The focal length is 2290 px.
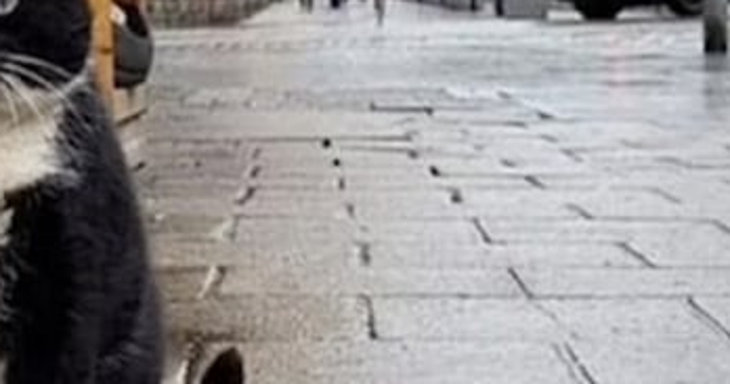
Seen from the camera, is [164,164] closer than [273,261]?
No

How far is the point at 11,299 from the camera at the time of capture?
274 cm

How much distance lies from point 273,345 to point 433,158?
4.78 meters

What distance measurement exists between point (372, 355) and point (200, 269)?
1.37 meters

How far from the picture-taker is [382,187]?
819 centimetres

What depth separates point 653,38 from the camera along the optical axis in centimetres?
2227

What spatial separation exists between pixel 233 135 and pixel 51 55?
8.11 m

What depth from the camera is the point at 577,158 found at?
9465 millimetres

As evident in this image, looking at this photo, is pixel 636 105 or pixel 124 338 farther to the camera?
pixel 636 105

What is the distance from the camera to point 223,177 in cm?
864

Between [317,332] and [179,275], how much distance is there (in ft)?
3.16

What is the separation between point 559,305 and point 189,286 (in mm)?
924

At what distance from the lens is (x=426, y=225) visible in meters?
7.00

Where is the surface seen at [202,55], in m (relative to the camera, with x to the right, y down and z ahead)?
(-1.57, -1.32, 22.13)

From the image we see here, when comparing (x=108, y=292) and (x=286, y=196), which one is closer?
(x=108, y=292)

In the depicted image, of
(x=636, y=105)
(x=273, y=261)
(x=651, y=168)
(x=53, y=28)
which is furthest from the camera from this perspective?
(x=636, y=105)

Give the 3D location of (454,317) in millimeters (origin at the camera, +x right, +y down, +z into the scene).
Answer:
(198, 281, 5153)

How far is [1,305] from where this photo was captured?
2733mm

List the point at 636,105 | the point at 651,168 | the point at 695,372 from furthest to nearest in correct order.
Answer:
the point at 636,105 > the point at 651,168 > the point at 695,372

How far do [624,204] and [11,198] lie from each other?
5.04 metres

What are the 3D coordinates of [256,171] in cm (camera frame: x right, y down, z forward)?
(-42, -8, 891)

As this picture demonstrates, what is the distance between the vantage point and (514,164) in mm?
9164

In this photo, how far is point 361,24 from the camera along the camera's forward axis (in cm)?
3382
